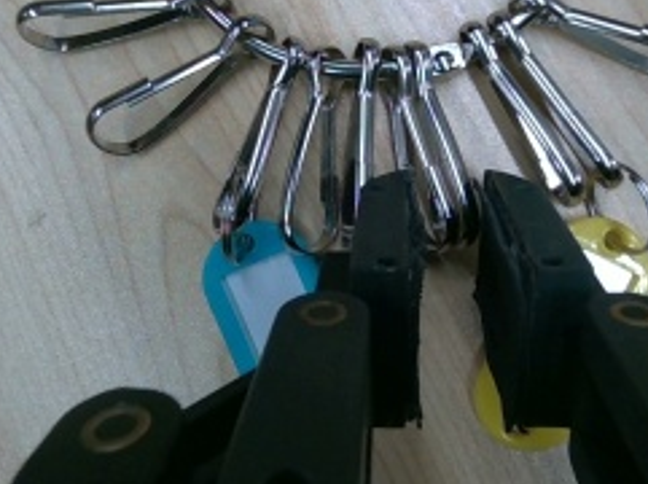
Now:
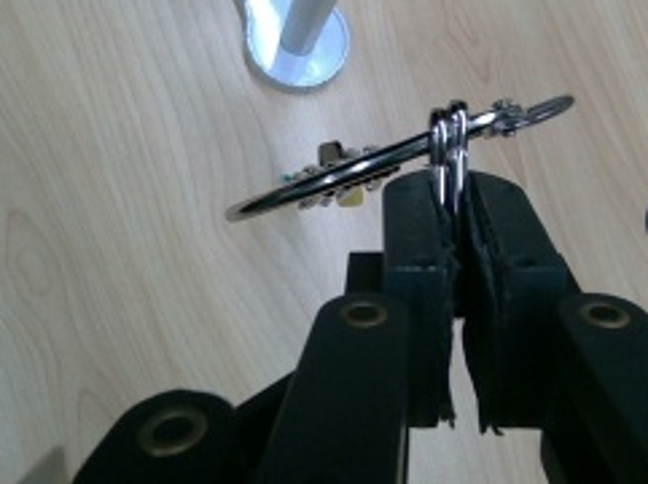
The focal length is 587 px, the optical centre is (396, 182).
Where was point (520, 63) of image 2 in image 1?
out of view
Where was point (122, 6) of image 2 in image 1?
out of view
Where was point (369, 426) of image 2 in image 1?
on the gripper
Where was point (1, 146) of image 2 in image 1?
out of view
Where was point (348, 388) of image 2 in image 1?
on the gripper
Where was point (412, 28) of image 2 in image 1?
out of view
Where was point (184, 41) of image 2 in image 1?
out of view
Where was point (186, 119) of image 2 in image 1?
out of view
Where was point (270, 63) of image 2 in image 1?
out of view
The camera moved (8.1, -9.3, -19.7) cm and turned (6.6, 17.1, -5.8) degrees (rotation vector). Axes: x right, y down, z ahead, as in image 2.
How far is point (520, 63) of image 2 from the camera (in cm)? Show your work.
Same point in image 1: out of view, so can't triangulate
Estimated depth ≈ 38.4 cm
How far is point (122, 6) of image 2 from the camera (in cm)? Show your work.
Same point in image 1: out of view, so can't triangulate
Estimated depth ≈ 31.7 cm
